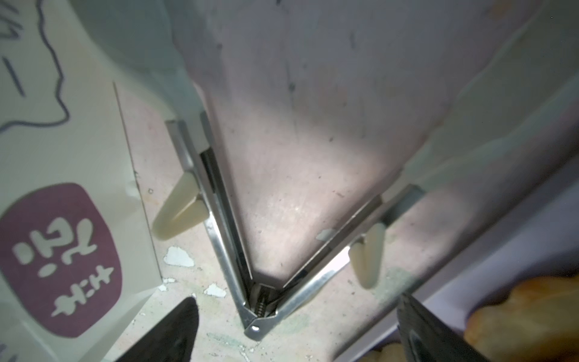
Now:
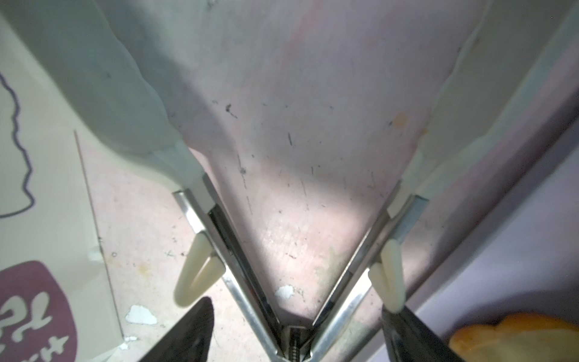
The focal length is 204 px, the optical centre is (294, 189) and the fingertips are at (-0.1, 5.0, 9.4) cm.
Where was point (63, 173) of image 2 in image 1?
[97, 91]
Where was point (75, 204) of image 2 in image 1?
[110, 128]
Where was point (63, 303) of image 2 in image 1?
[106, 234]
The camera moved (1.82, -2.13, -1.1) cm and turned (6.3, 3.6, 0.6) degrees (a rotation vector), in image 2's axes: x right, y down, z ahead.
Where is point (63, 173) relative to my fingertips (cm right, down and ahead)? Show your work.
In image 1: (97, 91)
Lens distortion: small
Without the rotation = (97, 91) rotated by (-6.3, -3.6, -0.6) degrees = (80, 114)
Disparity in y = 114 - 173 = -59 px
Pixels from centre = 114 - 189 = -75 px
Depth = (focal length · move down - pixels from centre · move ahead) / disparity = (204 · (-2.13) - (-75) · (-1.1)) / (-59) = (-434.52 - 82.5) / (-59) = -517.02 / (-59) = 8.8 cm
Right of the camera = (x - centre x) · depth / focal length = (63 - 294) · 8.8 / 204 = -10.0 cm
Down from the camera = (y - centre y) · depth / focal length = (173 - 189) · 8.8 / 204 = -0.7 cm
From the fingertips = (right, down, depth) - fingertips = (-10.0, -0.7, 8.8) - (-0.1, 5.0, 9.4) = (-9.9, -5.7, -0.6) cm
Is that point where the fingertips would close? no
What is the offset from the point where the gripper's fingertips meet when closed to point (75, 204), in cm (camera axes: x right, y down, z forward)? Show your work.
In image 1: (110, 128)
Lens distortion: small
Without the rotation = (110, 128) rotated by (-6.3, -3.6, -0.6) degrees = (90, 151)
Disparity in y = 151 - 204 = -53 px
Pixels from centre = 151 - 189 = -38 px
Depth = (focal length · move down - pixels from centre · move ahead) / disparity = (204 · (-2.13) - (-38) · (-1.1)) / (-53) = (-434.52 - 41.8) / (-53) = -476.32 / (-53) = 9.0 cm
Right of the camera = (x - centre x) · depth / focal length = (75 - 294) · 9.0 / 204 = -9.7 cm
Down from the camera = (y - centre y) · depth / focal length = (204 - 189) · 9.0 / 204 = 0.7 cm
From the fingertips = (right, down, depth) - fingertips = (-9.7, 0.7, 9.0) - (-0.1, 5.0, 9.4) = (-9.6, -4.3, -0.4) cm
Is that point where the fingertips would close? no
